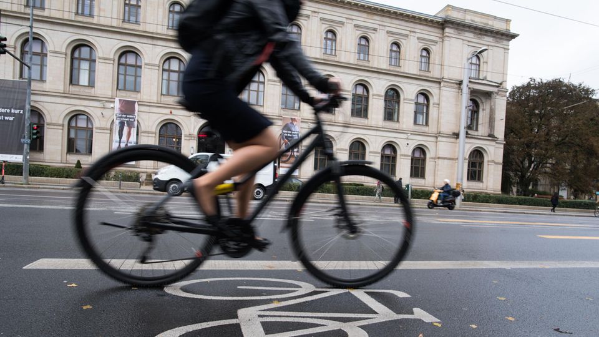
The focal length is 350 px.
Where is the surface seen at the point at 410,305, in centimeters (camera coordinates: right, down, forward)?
(77, 95, 245)

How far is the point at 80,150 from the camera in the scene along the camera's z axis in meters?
25.9

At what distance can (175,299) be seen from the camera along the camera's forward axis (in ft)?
7.38

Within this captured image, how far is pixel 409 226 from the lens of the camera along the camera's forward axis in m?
2.66

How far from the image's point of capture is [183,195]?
2.35 m

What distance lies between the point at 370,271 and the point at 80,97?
2878 cm

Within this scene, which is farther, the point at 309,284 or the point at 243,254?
the point at 309,284

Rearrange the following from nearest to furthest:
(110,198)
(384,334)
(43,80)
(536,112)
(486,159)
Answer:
(384,334) < (110,198) < (43,80) < (486,159) < (536,112)

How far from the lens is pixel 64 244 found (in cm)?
371

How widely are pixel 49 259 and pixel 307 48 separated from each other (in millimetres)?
29233

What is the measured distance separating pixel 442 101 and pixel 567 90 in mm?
18479

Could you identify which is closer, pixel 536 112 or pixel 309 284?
pixel 309 284

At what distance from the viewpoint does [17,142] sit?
21156mm

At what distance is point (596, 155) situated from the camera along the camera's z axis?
123 ft

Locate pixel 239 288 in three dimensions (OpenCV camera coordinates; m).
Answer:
(-0.43, 0.87, 2.55)

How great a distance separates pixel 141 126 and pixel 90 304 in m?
26.9

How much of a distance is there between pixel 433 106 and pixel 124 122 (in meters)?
26.5

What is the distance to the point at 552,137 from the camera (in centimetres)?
3844

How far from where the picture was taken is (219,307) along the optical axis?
7.13 ft

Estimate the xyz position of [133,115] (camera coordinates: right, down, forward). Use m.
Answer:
(-12.17, -3.92, 25.92)

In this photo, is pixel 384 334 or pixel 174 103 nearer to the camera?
pixel 384 334

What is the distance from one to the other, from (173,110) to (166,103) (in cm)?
78

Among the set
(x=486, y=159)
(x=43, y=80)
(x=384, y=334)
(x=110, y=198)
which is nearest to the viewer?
(x=384, y=334)
